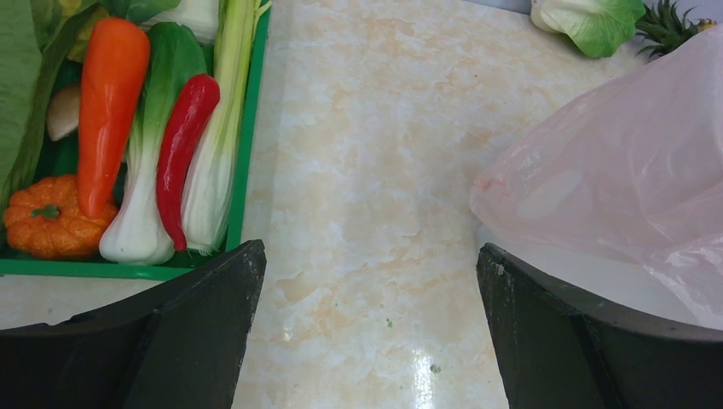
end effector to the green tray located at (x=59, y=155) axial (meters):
0.18
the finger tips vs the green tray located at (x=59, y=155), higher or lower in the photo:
lower
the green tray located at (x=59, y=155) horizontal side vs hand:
left
